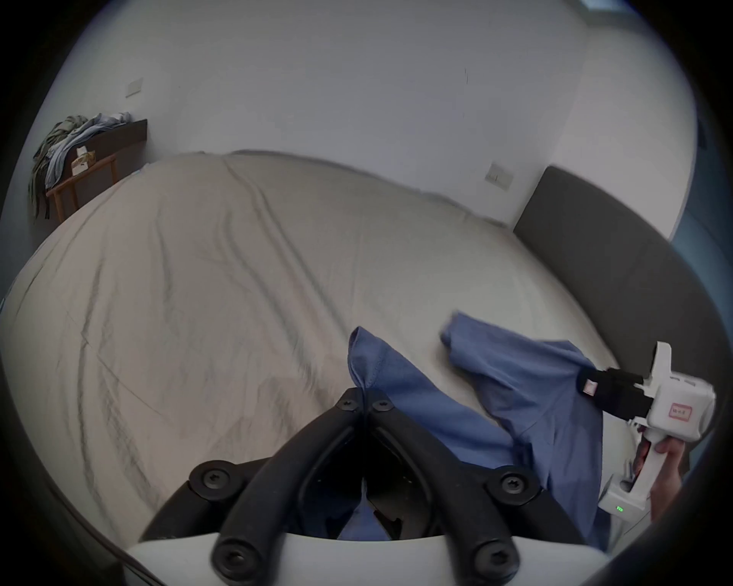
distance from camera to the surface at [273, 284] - 28 cm
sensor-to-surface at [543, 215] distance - 87 cm
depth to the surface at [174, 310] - 20 cm
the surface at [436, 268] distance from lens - 45 cm
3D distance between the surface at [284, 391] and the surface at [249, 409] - 4 cm
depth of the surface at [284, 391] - 18 cm
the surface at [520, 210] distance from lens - 106 cm
